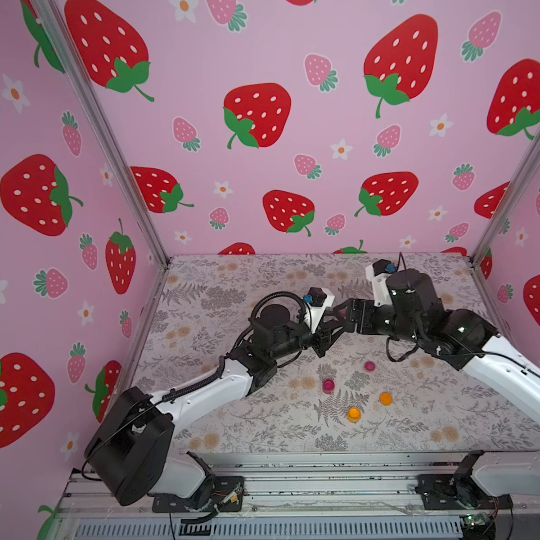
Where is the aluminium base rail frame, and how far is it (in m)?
(407, 497), 0.756 m
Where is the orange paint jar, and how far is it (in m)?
(355, 413), 0.858 m
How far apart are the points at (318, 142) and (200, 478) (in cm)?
88.2
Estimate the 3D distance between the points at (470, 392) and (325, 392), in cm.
40.5
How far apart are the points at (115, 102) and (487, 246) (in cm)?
125.0
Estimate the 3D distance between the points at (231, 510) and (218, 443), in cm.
15.4
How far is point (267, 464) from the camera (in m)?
0.819
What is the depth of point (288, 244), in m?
1.226
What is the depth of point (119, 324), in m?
0.993
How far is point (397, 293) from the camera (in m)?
0.525
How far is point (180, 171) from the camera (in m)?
0.998
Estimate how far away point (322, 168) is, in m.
1.006
